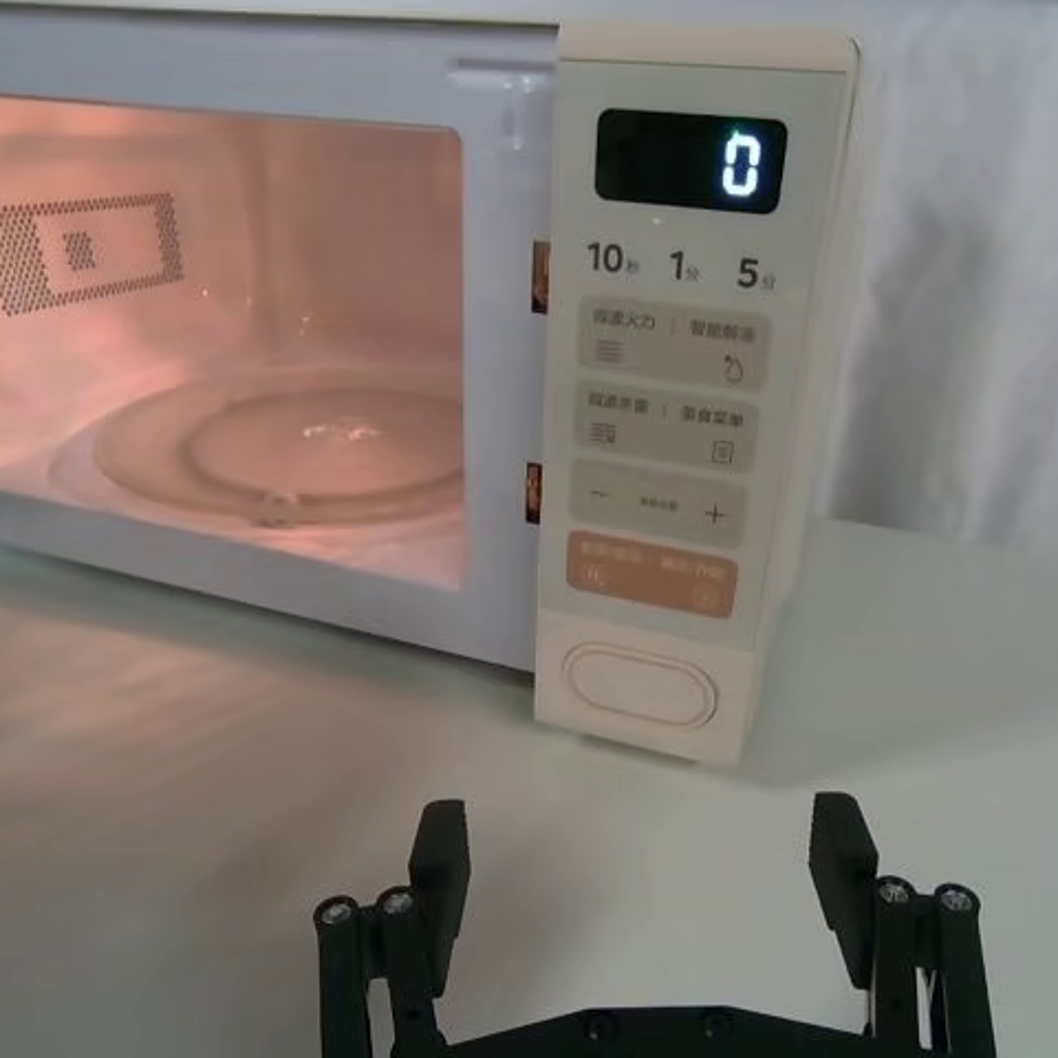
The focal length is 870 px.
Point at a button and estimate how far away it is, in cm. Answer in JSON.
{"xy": [642, 686], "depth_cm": 31.4}
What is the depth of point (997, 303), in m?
0.55
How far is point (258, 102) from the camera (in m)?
0.26
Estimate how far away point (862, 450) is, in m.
0.62
